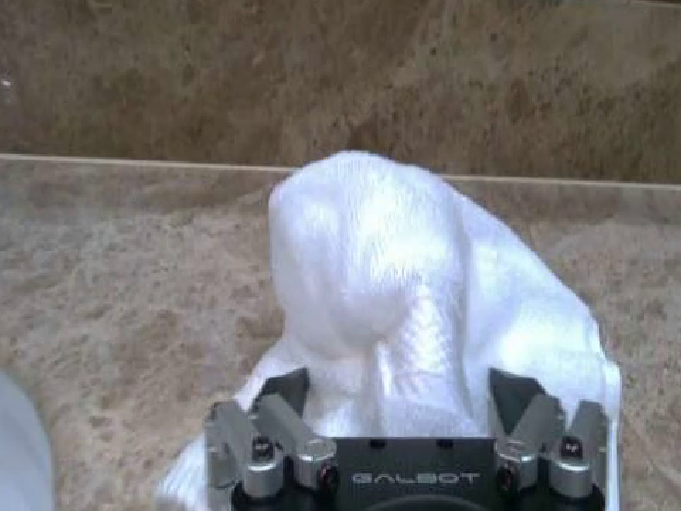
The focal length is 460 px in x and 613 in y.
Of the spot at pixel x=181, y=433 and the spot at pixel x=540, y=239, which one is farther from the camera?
The spot at pixel x=540, y=239

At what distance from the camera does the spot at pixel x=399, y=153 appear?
40.2 centimeters

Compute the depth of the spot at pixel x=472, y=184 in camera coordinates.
40.2 centimeters

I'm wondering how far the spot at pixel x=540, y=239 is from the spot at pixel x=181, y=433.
27.6 centimeters

